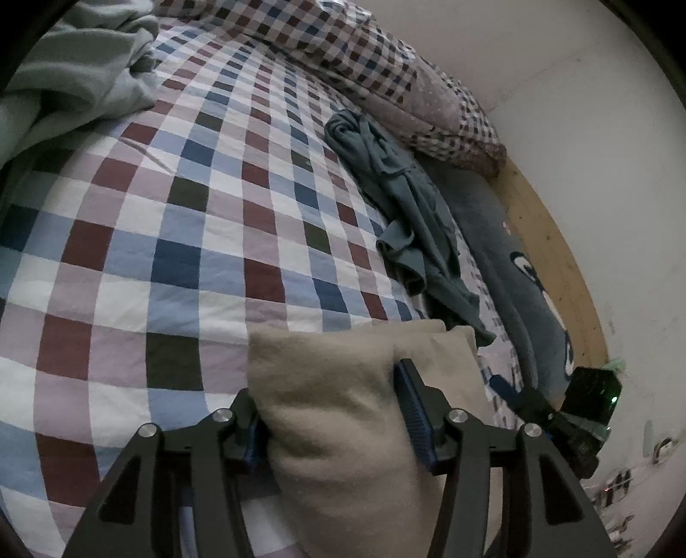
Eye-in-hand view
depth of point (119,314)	79mm
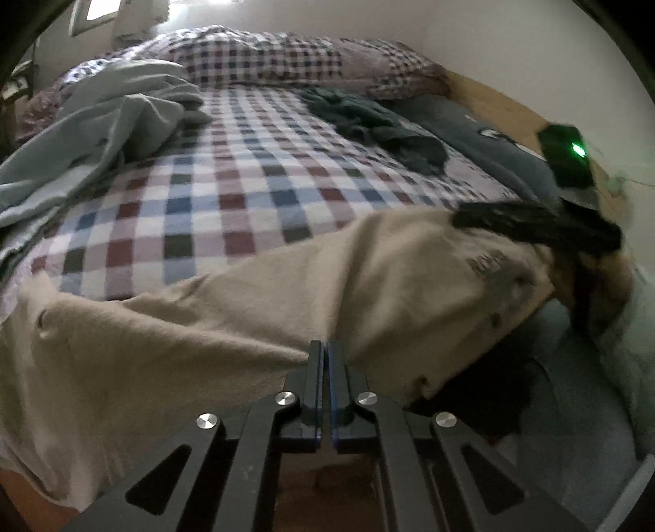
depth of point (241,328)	137mm
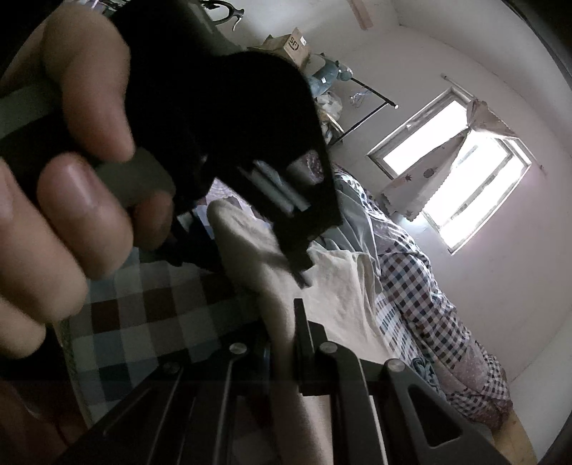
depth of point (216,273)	163mm
